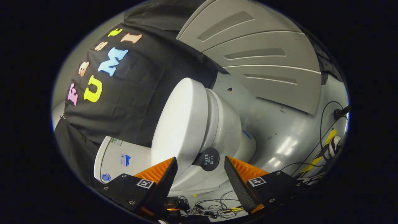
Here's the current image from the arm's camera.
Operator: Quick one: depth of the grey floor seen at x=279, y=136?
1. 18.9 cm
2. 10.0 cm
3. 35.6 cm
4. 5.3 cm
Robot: 3
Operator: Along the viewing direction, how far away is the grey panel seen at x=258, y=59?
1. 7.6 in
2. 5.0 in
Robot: 1
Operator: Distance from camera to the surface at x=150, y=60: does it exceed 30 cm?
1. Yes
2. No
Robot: 1
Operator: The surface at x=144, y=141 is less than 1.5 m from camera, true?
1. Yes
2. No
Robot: 1
